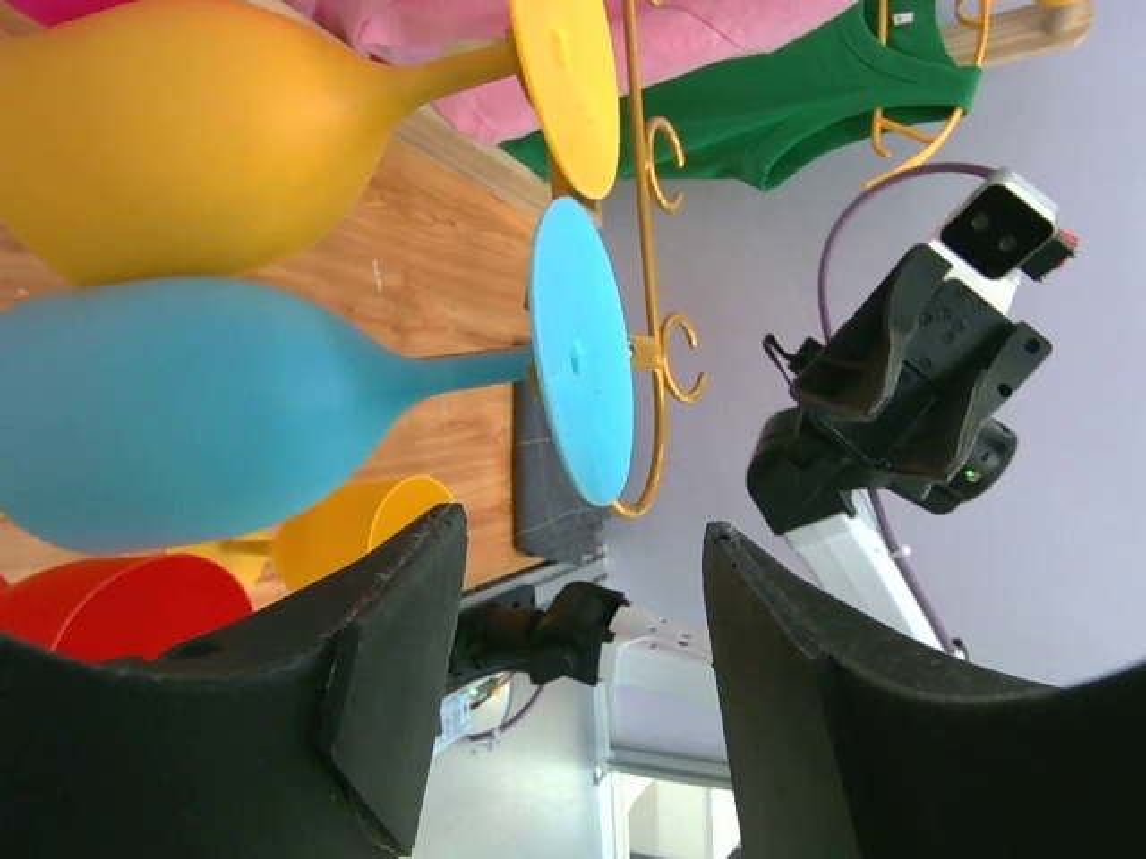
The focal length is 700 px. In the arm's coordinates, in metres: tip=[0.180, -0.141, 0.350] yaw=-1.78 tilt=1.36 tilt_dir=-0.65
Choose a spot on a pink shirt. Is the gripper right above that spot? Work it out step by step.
Pink shirt: pixel (683, 34)
Going straight down, the gripper lands at: (248, 529)
Gap right in the picture ≈ 0.206 m
Gap up in the picture ≈ 0.311 m
Picture right, in the arm's axes = (cos(yaw), sin(yaw)) = (cos(-1.78), sin(-1.78)) = (-0.208, -0.978)
Picture up, in the arm's axes = (-sin(yaw), cos(yaw)) = (0.978, -0.208)
Move = gap right × picture right + gap up × picture up = 0.206 × (-0.208, -0.978) + 0.311 × (0.978, -0.208) = (0.261, -0.266) m
Goal = tip + move = (0.180, -0.141) + (0.261, -0.266) = (0.441, -0.407) m
Length of the move = √(0.261² + (-0.266)²) = 0.373 m
Lined up (within 0.02 m)? 0.373 ≥ 0.02, so no
